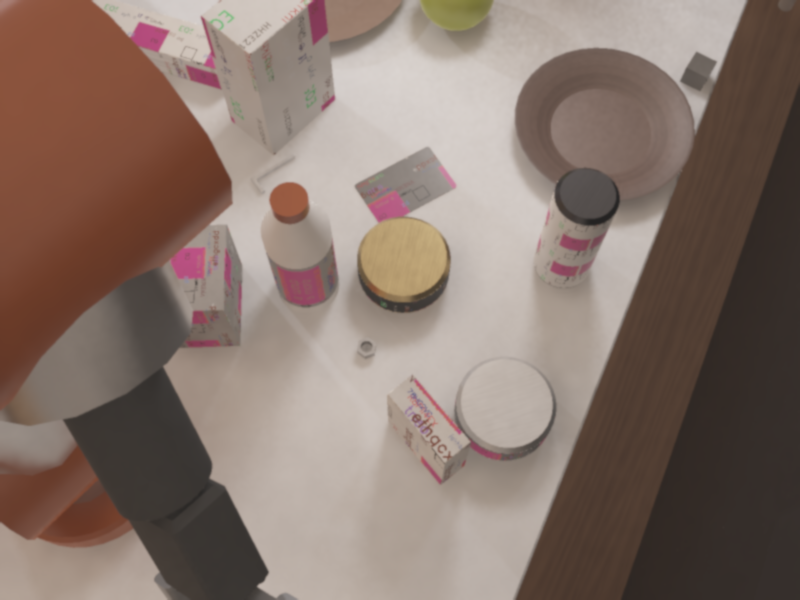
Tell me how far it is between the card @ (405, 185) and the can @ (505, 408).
Around 9.8 inches

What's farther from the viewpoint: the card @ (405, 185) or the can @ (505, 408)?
The card

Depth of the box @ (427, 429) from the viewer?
Around 28.3 inches

